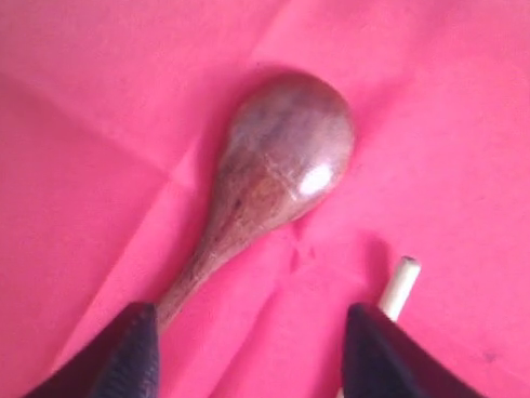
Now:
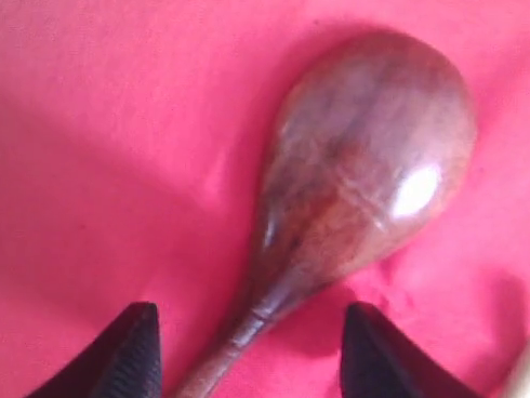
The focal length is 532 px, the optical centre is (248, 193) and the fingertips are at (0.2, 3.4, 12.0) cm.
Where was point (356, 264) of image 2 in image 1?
[277, 219]
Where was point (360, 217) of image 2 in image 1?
[280, 188]
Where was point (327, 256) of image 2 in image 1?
[258, 214]
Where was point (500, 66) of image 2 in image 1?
[371, 99]
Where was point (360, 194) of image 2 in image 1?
[280, 172]
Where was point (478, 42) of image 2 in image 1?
[358, 83]
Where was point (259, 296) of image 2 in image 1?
[212, 242]
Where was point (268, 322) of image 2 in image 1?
[218, 261]
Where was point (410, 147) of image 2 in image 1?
[312, 145]
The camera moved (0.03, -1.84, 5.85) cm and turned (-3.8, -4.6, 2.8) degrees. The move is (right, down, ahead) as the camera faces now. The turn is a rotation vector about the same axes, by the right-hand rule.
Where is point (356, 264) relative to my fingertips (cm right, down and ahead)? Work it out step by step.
In image 1: (277, 219)
Lens distortion: small
Without the rotation = (277, 219) rotated by (3.8, 4.6, -2.8) degrees = (320, 181)
Parallax in y = 181 - 264 = -83 px
Pixels from centre = 181 - 193 = -12 px
Depth = (focal length × move down - pixels from centre × move ahead) / parallax = (532 × (-1.84) - (-12) × 5.85) / (-83) = (-978.88 - (-70.2)) / (-83) = -908.68 / (-83) = 10.9 cm
Right of the camera = (x - centre x) × depth / focal length = (356 - 248) × 10.9 / 532 = 2.2 cm
Down from the camera = (y - centre y) × depth / focal length = (264 - 193) × 10.9 / 532 = 1.5 cm
Offset = (right, down, depth) - fingertips = (2.2, 1.5, 10.9) - (0.2, 3.4, 12.0) = (2.0, -1.9, -1.1) cm
Between the fingers? no
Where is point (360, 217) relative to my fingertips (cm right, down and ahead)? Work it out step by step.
In image 1: (280, 188)
Lens distortion: small
Without the rotation = (280, 188) rotated by (3.8, 4.6, -2.8) degrees = (322, 150)
Parallax in y = 150 - 217 = -67 px
Pixels from centre = 150 - 193 = -43 px
Depth = (focal length × move down - pixels from centre × move ahead) / parallax = (532 × (-1.84) - (-43) × 5.85) / (-67) = (-978.88 - (-251.55)) / (-67) = -727.33 / (-67) = 10.9 cm
Right of the camera = (x - centre x) × depth / focal length = (360 - 248) × 10.9 / 532 = 2.3 cm
Down from the camera = (y - centre y) × depth / focal length = (217 - 193) × 10.9 / 532 = 0.5 cm
Offset = (right, down, depth) - fingertips = (2.3, 0.5, 10.9) - (0.2, 3.4, 12.0) = (2.1, -2.9, -1.1) cm
Between the fingers? no
